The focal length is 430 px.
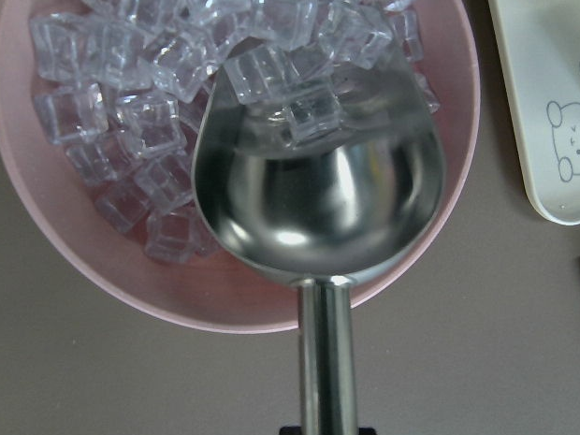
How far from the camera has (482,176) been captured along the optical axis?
11.98 inches

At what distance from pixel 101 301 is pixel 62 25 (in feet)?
0.499

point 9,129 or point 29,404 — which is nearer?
point 9,129

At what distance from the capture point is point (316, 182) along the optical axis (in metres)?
0.127

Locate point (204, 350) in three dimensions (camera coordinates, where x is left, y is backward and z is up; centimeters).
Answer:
(5.3, -27.1, -8.3)

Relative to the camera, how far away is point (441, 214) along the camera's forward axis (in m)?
0.208

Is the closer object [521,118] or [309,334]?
[309,334]

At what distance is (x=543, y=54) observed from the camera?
1.009 feet

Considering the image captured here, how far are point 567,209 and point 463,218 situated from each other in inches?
3.26

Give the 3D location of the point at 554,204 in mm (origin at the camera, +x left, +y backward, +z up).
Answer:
(-192, -314, 10)

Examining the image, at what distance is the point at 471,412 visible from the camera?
1.020ft

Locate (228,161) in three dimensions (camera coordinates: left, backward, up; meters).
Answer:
(0.020, -0.139, 0.018)

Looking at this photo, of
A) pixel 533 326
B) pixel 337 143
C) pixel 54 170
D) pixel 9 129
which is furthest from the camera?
pixel 533 326

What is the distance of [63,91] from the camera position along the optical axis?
18.4cm

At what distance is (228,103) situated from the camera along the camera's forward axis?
6.27 inches

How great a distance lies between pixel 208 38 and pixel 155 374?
195mm

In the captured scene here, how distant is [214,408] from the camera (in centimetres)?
27.3

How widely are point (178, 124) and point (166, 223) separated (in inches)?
1.90

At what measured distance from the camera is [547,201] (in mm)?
313

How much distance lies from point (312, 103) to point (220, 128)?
3.4cm

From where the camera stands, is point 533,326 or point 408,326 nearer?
point 408,326

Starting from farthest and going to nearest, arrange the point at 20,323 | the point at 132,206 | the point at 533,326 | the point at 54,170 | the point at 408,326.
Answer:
the point at 533,326 → the point at 408,326 → the point at 20,323 → the point at 132,206 → the point at 54,170

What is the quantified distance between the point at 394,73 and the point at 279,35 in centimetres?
6.2
